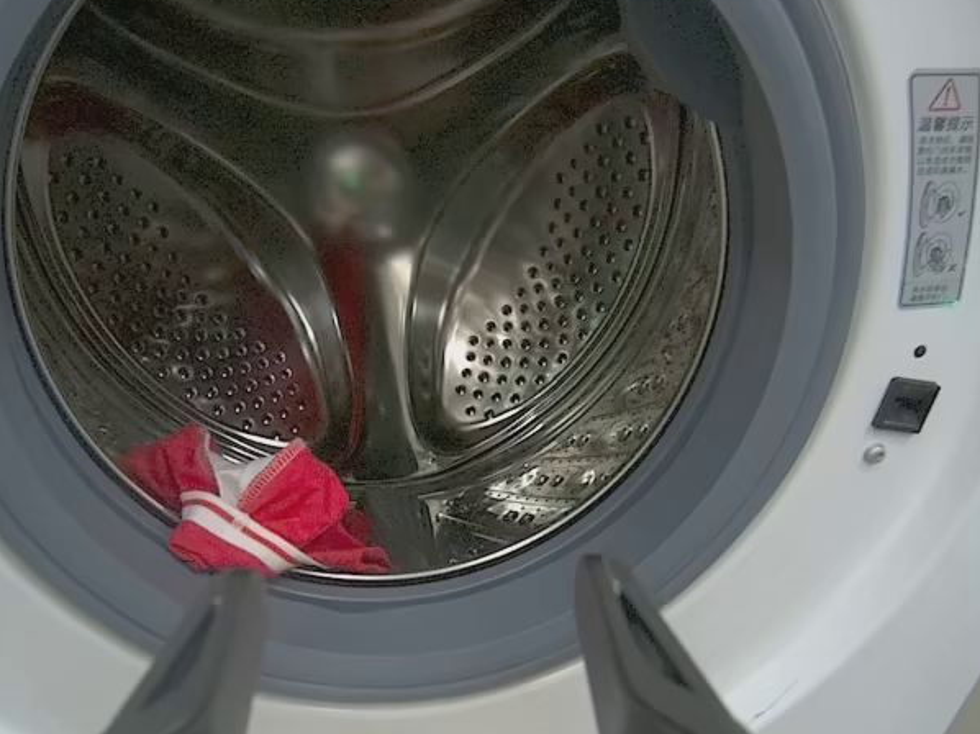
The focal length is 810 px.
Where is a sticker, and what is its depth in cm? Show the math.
Position in the image: (943, 89)
Edges: (936, 305), (947, 73)
Apparent size = sqrt((947 - 936)**2 + (305 - 73)**2) = 232 px
Real size ~ 7.9 cm
Depth = focal length * real size / apparent size = 810 * 7.9 / 232 = 27.6 cm
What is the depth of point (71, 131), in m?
0.493
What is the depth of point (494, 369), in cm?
63.6
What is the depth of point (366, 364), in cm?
61.2
